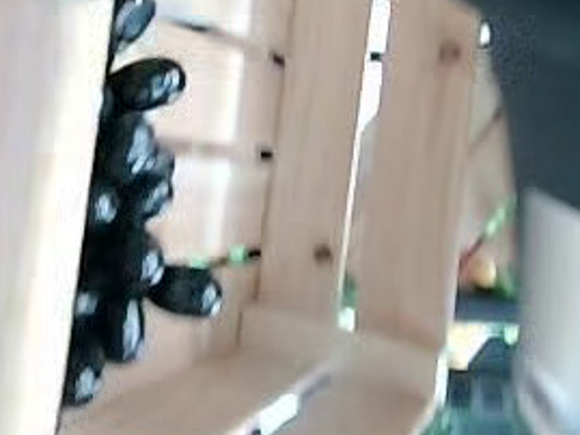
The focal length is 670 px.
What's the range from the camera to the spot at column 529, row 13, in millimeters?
around 62 millimeters
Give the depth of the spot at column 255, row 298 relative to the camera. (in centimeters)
around 44.1 centimeters
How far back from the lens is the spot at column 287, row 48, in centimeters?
around 42.9 centimeters
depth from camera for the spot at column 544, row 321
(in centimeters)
around 8.7 centimeters
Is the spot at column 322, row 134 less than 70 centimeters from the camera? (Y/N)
Y
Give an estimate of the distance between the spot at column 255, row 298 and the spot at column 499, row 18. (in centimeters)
around 38.4 centimeters
